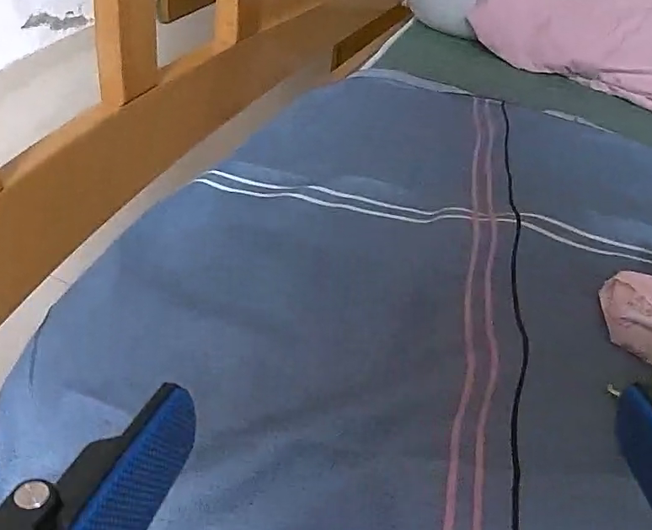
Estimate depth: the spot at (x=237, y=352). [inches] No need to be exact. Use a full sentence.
The picture puts the spot at (x=237, y=352) at a depth of 11 inches.
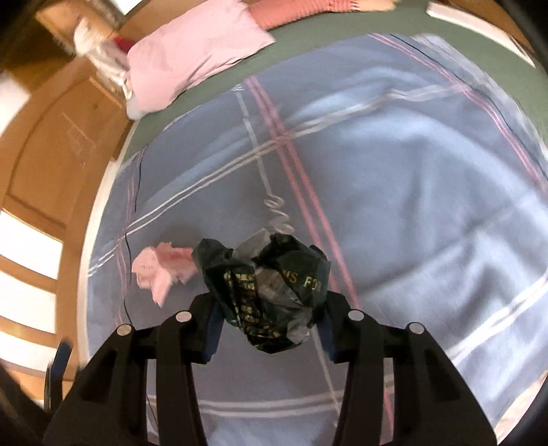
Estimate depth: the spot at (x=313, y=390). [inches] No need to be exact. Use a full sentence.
The picture puts the spot at (x=313, y=390) at a depth of 6 inches.
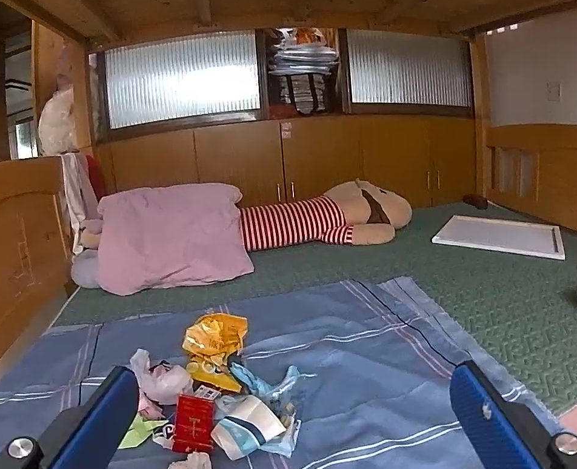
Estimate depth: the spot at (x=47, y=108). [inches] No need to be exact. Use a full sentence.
The picture puts the spot at (x=47, y=108) at a depth of 54 inches.
